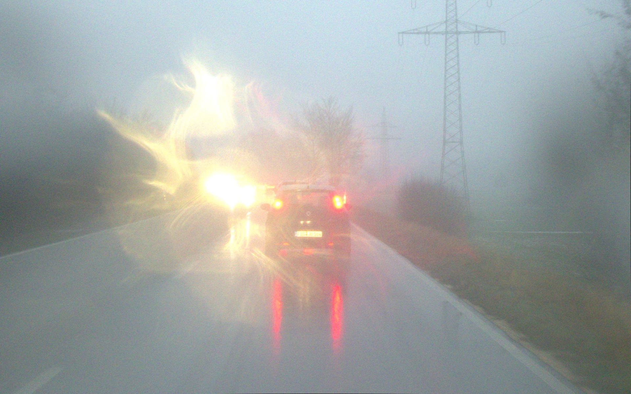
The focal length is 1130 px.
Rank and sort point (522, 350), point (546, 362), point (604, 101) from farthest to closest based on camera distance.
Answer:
point (604, 101) → point (522, 350) → point (546, 362)

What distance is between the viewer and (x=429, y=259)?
21185mm

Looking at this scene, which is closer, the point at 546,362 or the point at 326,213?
the point at 546,362

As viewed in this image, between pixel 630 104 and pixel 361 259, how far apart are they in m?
6.01

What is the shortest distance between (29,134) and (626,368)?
124 ft

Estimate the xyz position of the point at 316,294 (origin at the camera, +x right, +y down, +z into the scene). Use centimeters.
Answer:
(7, 185, 2068)

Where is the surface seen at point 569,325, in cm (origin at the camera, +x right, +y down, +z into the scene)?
(264, 136, 1162)

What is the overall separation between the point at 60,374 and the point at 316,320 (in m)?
12.4

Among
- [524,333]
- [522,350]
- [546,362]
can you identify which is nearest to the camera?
[546,362]

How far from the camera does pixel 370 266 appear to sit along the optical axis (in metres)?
20.7

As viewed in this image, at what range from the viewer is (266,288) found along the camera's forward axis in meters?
20.7

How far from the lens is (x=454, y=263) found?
1912 centimetres

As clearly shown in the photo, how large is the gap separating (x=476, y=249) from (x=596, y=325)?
9042 millimetres

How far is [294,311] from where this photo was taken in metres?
20.6

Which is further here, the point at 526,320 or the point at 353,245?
the point at 353,245

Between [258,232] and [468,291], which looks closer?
[468,291]

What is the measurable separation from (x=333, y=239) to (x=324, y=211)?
55 cm

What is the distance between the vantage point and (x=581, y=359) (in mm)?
9555

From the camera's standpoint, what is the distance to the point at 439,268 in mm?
19152

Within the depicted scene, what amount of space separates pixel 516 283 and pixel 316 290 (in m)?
5.91

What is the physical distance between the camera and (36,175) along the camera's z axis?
147 ft

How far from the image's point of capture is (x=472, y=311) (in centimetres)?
1368

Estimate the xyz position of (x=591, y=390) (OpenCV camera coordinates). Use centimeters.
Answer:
(208, 147, 841)
